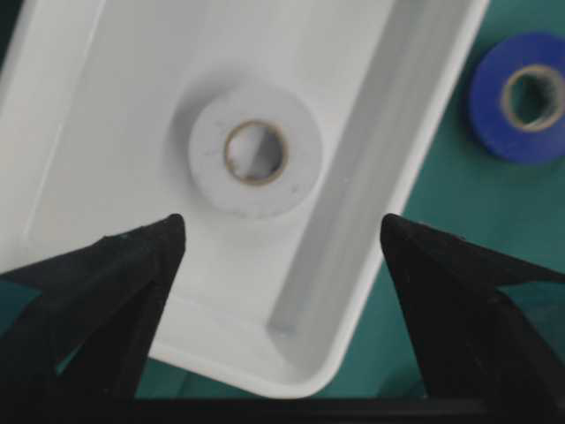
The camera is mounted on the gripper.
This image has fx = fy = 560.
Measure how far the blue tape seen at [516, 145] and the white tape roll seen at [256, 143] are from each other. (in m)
That's roughly 0.151m.
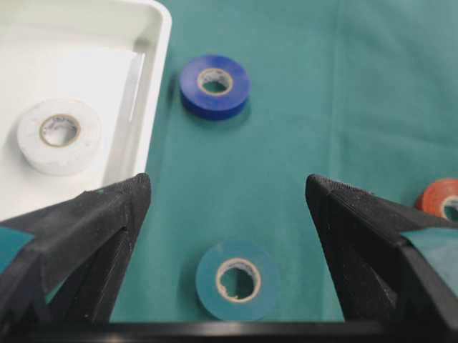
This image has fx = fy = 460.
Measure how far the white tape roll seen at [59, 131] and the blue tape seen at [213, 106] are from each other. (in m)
That's roughly 0.154m.
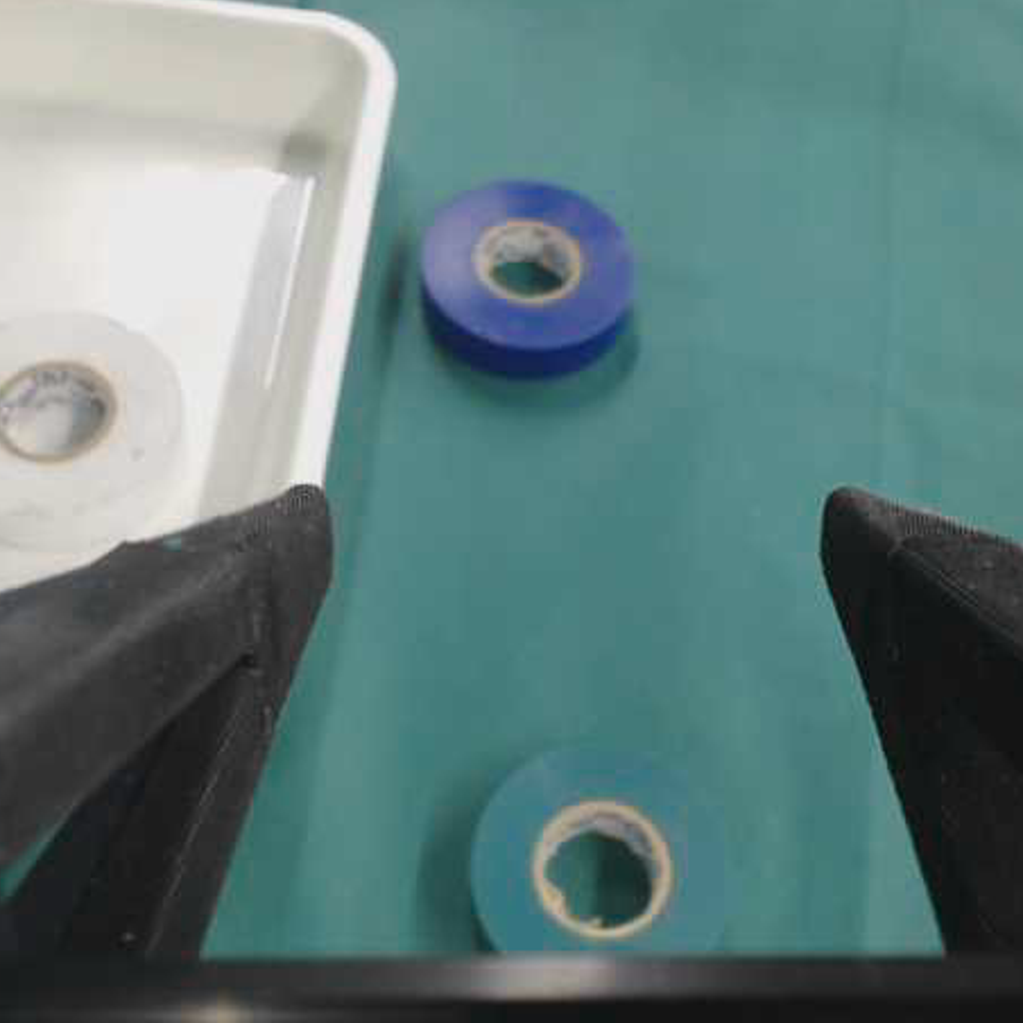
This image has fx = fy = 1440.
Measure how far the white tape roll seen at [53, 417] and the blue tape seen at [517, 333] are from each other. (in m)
That's roughly 0.150m.
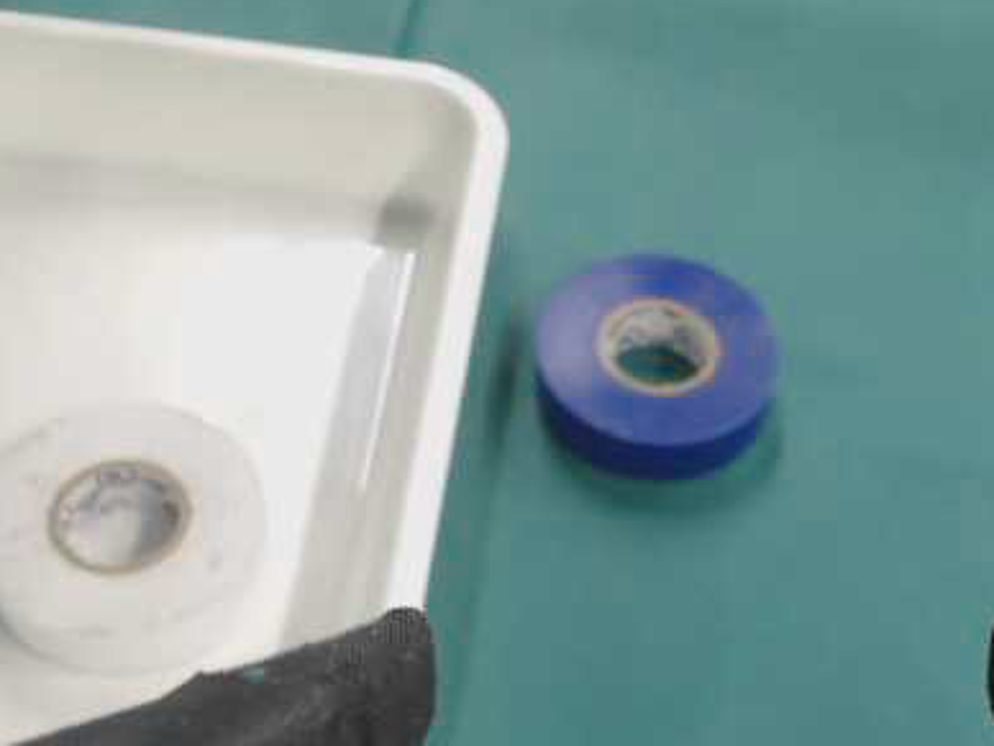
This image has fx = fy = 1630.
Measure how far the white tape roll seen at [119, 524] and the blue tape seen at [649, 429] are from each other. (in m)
That's roughly 0.153m.
